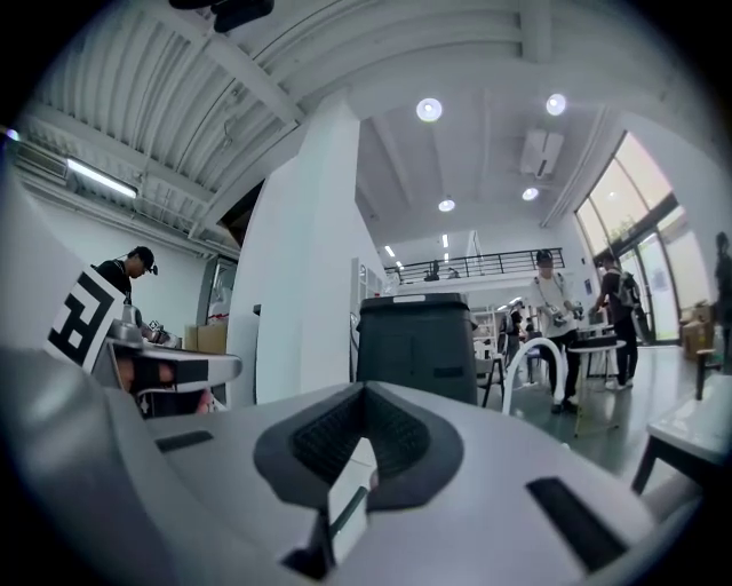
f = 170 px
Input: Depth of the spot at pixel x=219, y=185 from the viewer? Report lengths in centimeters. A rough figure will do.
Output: 146 centimeters
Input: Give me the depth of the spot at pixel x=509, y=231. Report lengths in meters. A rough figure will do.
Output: 4.54 meters
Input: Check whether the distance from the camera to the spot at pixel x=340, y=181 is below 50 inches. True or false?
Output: True
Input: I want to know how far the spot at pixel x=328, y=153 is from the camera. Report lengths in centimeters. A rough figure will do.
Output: 58 centimeters
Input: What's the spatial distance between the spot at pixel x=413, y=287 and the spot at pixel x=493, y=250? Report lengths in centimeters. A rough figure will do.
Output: 300 centimeters
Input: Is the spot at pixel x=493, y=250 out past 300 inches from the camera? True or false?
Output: False
